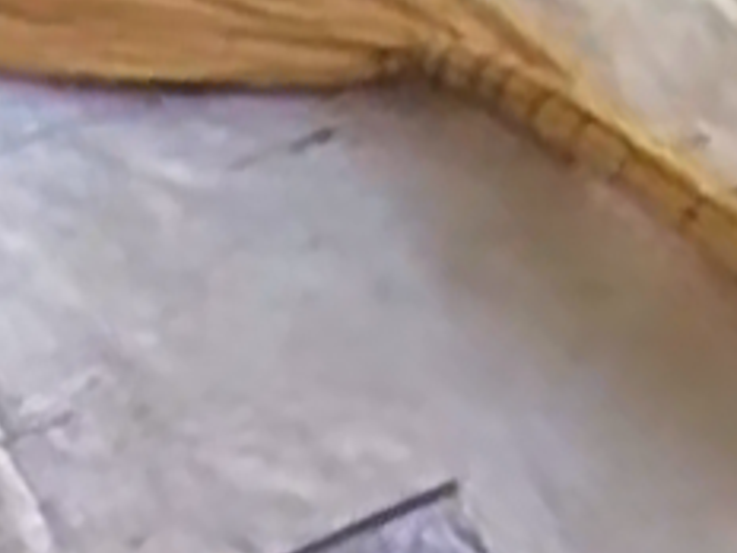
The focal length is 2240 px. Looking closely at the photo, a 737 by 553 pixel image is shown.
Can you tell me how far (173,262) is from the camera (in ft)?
5.542

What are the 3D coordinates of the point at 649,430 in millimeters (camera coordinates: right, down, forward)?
(205, 113, 1643)

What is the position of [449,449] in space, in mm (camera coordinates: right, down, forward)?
(58, 124, 1598)

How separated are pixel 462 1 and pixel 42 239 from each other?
40.4 cm

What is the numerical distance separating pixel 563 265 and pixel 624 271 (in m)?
0.052

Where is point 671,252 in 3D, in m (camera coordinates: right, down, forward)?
(0.227, -0.018, 1.693)

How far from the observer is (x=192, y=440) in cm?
159.7

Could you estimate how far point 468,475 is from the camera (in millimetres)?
1589

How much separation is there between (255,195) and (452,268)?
0.171 meters

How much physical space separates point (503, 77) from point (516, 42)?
0.218 ft

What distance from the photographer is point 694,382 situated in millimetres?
1669

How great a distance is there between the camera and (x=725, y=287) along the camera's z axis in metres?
1.665

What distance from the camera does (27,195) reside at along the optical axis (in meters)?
1.724

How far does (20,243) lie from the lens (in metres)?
1.696

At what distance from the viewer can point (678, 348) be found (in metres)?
1.687

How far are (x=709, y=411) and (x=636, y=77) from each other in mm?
308

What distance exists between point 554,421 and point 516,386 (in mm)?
39

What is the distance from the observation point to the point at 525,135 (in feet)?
5.750
